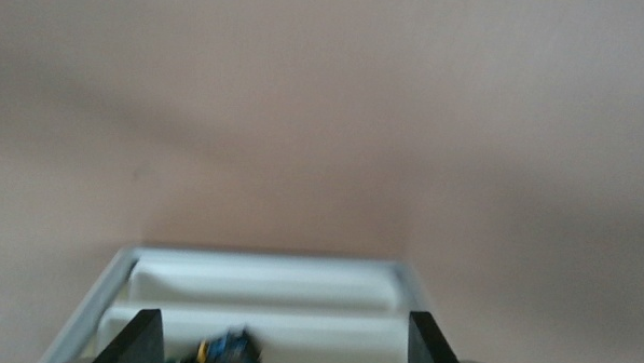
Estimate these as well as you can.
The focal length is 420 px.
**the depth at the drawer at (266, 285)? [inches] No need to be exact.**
16

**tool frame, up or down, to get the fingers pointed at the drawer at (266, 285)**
down

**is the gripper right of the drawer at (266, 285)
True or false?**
True

